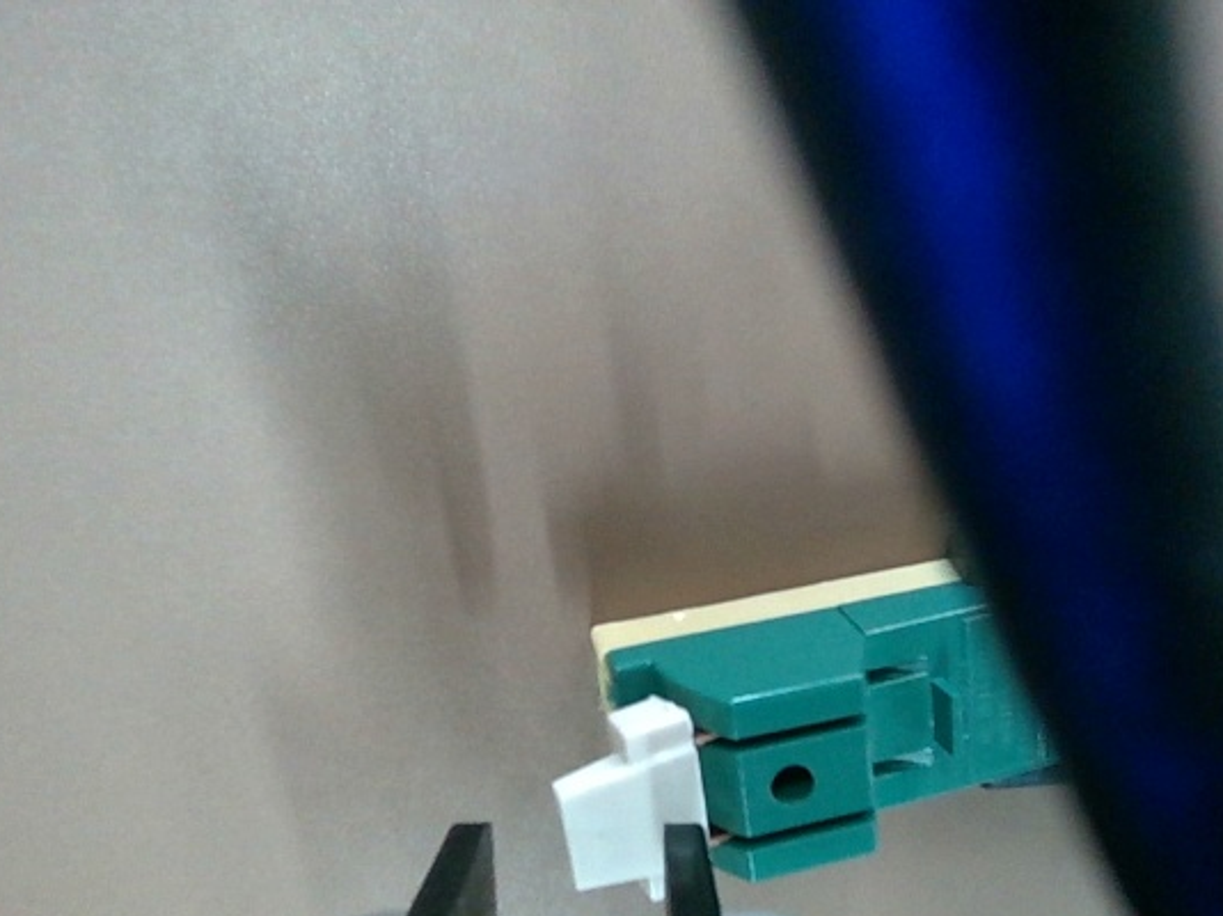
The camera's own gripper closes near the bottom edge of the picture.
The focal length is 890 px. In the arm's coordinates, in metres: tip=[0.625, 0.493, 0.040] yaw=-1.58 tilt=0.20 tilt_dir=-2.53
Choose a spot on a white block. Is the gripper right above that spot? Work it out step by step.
White block: pixel (635, 823)
Where the gripper would land: (574, 875)
Offset right in the image ≈ 0.011 m
Offset up in the image ≈ 0.012 m
Image right, in the arm's axes = (cos(yaw), sin(yaw)) = (cos(-1.58), sin(-1.58)) = (-0.009, -1.000)
Image up, in the arm's axes = (-sin(yaw), cos(yaw)) = (1.000, -0.009)
Move = offset right * image right + offset up * image up = 0.011 * (-0.009, -1.000) + 0.012 * (1.000, -0.009) = (0.012, -0.011) m
Goal = tip + move = (0.625, 0.493) + (0.012, -0.011) = (0.637, 0.482) m
Distance to move = sqrt(0.012^2 + (-0.011)^2) = 0.016 m
Lined up (within 0.02 m)? 0.016 < 0.02, so yes
